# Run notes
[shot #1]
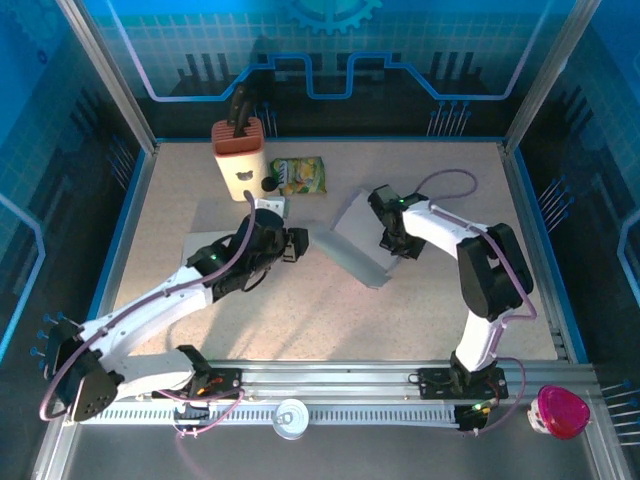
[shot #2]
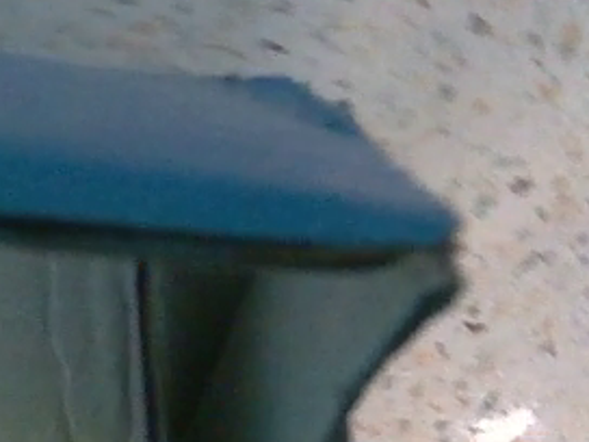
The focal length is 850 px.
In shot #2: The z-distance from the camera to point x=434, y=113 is 13.0 centimetres.
